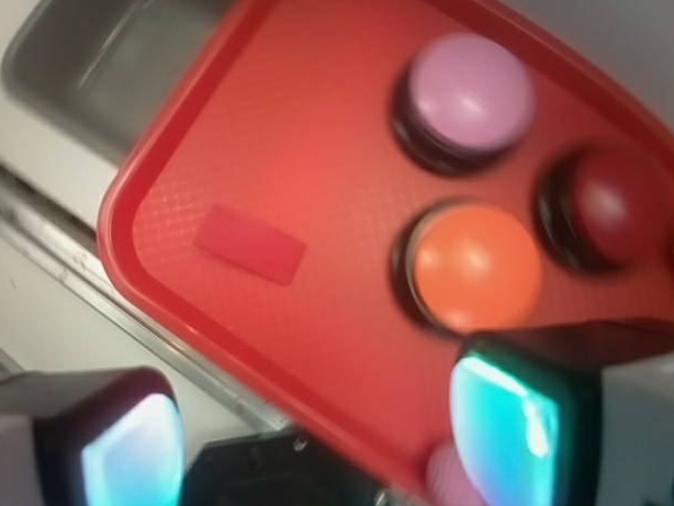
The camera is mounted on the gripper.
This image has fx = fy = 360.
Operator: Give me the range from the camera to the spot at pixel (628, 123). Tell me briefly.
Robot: Maybe 25.4 centimetres.
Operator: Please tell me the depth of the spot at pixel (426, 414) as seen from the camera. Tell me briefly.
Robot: About 24.0 centimetres.
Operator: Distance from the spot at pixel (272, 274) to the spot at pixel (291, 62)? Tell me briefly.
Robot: approx 15.5 centimetres
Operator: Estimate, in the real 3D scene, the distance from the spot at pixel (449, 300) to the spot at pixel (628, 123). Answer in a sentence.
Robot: That's roughly 19.4 centimetres.
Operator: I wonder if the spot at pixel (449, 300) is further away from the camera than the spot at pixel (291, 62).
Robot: no
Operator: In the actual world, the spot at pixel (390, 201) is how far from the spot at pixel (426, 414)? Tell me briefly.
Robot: Roughly 14.6 centimetres in a straight line.
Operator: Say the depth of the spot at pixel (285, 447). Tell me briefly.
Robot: About 22.9 centimetres.
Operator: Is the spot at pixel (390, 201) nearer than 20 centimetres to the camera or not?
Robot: no
